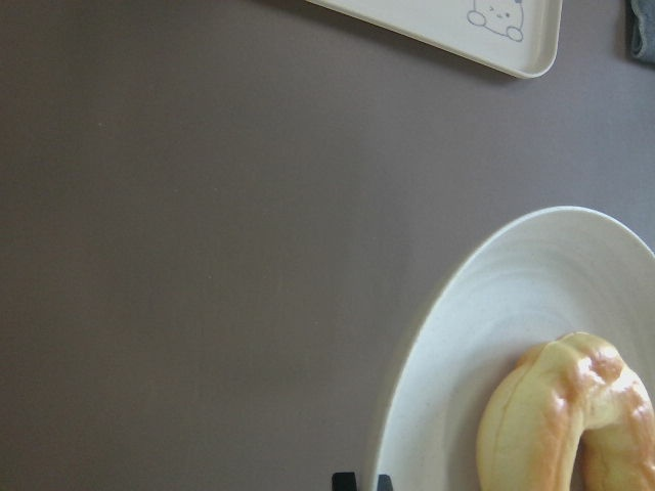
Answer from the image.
How far is the surface at (599, 102) from where the picture was taken (centimeters)? Answer in JSON. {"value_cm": 45.4}
How far does the surface at (104, 146) lie from the point of view of this shot (centimeters)? Answer in JSON. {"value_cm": 29.8}
Find the distance between the surface at (85, 247) and the camera. Give it in centimeters. Answer in JSON. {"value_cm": 29.3}
